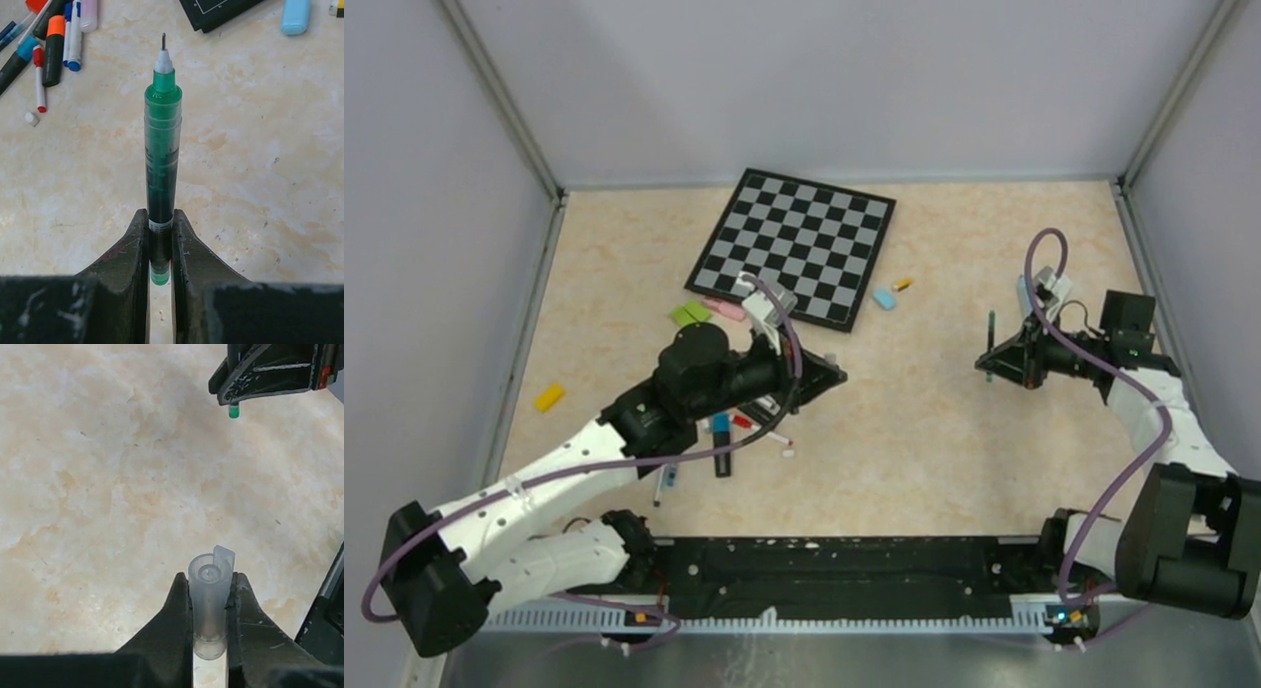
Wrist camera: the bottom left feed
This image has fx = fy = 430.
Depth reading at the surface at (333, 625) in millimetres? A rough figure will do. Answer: Roughly 453 millimeters.
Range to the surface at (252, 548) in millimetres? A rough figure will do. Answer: About 462 millimeters.
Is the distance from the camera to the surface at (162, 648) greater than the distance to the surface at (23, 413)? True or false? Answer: False.
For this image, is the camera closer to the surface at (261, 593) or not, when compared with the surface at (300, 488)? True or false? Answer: True.
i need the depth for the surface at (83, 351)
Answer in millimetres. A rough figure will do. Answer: Its depth is about 491 millimeters.
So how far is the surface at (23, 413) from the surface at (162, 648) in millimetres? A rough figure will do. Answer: Close to 389 millimeters.
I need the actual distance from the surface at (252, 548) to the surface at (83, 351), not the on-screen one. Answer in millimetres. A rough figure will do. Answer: approx 290 millimeters
